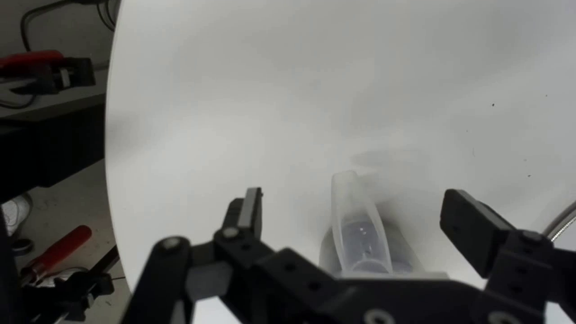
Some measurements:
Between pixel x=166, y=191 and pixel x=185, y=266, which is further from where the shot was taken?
Pixel x=166, y=191
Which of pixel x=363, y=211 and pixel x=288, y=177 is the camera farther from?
Pixel x=288, y=177
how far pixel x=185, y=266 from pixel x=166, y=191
Approx. 18.7 centimeters
